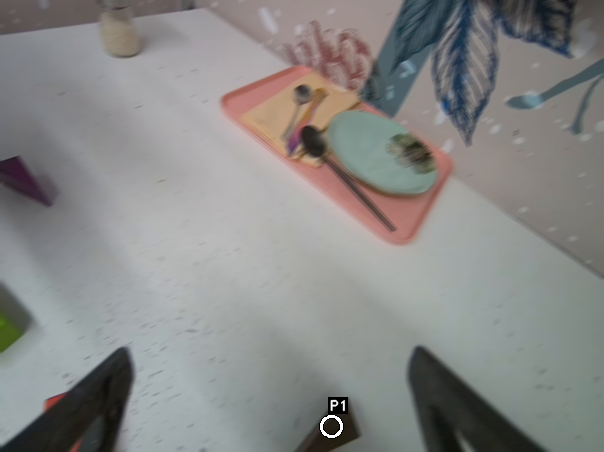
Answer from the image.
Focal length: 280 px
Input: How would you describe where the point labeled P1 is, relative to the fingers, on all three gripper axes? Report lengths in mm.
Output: right: 47; down: 161; forward: 61
